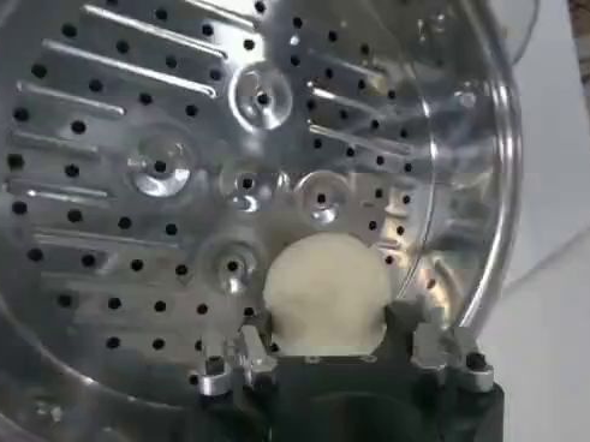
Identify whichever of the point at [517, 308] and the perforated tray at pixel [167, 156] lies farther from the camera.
The point at [517, 308] is farther.

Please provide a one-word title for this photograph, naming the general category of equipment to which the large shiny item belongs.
Cookware

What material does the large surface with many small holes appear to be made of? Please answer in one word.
Metal

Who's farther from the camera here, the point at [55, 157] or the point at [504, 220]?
The point at [504, 220] is farther.

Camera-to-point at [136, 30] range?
I'd say 19.8 cm.

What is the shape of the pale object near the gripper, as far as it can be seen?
Rounded, like a dome

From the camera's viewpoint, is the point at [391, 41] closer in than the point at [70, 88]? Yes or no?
no

